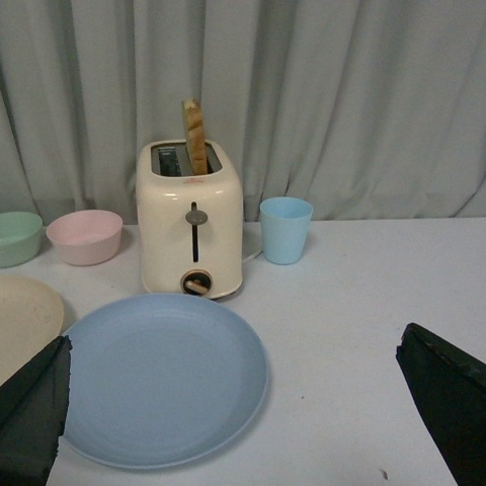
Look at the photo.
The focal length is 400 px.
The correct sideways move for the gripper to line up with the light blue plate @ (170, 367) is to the left.
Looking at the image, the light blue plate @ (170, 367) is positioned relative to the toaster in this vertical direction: down.
